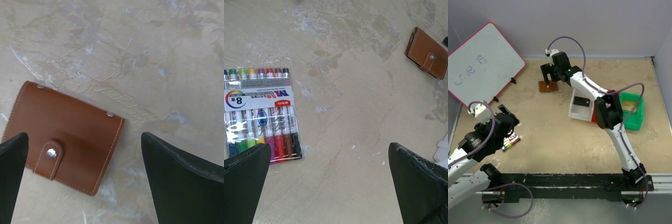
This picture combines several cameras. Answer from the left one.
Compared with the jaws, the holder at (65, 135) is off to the left.
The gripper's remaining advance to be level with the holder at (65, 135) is 2.0 cm.
